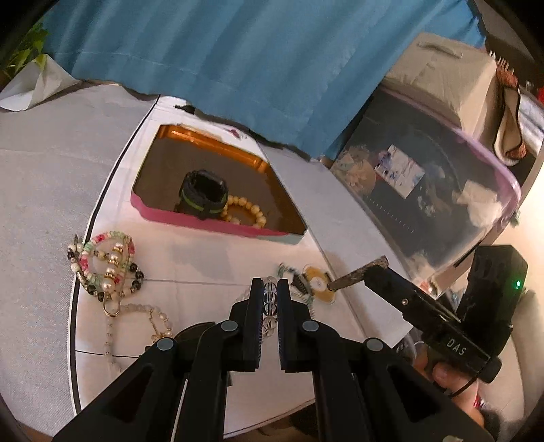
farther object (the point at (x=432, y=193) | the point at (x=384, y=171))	the point at (x=384, y=171)
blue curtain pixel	(x=220, y=61)
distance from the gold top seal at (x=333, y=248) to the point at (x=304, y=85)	no gold top seal in view
